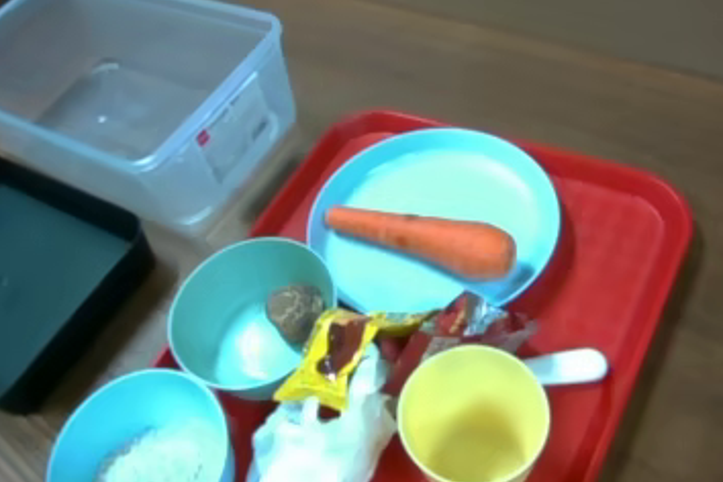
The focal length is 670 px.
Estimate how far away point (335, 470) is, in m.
0.371
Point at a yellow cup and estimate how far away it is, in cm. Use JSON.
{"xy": [472, 399], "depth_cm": 38.0}
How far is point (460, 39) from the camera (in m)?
0.630
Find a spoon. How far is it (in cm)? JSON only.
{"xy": [568, 366], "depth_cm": 41.7}
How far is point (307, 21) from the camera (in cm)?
69.8
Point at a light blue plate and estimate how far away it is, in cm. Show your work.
Position in the image: (442, 172)
Edges: (306, 231), (558, 207)
Size in pixels = √((558 − 306)² + (231 − 207)²) = 253 px
Real size ≈ 18.8 cm
Distance = focal length × real size ÷ size in pixels = 670 × 18.8 ÷ 253 = 49.8 cm
